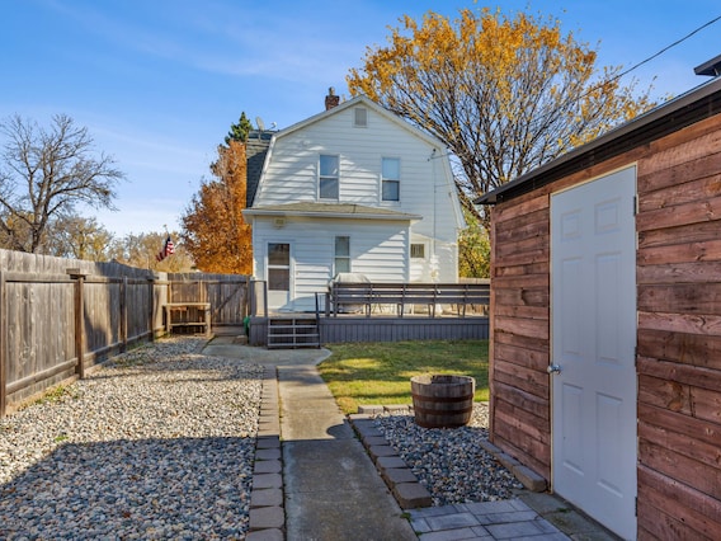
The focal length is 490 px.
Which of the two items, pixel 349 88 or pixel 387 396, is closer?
pixel 387 396

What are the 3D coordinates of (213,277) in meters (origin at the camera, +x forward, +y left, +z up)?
(16.80, 4.99, -0.24)

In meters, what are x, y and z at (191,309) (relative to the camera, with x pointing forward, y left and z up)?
(15.83, 5.43, -1.24)

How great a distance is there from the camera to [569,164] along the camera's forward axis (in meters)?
3.68

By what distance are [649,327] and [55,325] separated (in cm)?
752

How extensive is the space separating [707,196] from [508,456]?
2837mm

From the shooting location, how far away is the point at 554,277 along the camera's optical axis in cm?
385

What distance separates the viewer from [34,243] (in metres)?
22.3

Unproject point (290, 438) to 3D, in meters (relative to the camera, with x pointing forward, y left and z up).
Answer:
(5.06, 0.72, -1.72)

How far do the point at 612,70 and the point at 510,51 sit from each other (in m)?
4.07

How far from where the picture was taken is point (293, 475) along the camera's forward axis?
4043mm

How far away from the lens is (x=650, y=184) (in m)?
2.84

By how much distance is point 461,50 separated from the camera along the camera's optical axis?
740 inches

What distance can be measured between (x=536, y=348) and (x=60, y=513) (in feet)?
12.1

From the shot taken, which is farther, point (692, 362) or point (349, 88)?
point (349, 88)

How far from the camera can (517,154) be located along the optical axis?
19.4 metres

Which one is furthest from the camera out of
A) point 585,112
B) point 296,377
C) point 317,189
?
point 585,112

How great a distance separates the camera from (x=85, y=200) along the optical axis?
2301 centimetres

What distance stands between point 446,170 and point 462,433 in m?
11.7

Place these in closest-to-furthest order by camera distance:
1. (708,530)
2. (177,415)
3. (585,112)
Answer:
1. (708,530)
2. (177,415)
3. (585,112)

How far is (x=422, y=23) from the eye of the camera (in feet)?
63.4

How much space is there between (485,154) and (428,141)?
540 centimetres

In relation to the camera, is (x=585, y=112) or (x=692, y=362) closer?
(x=692, y=362)
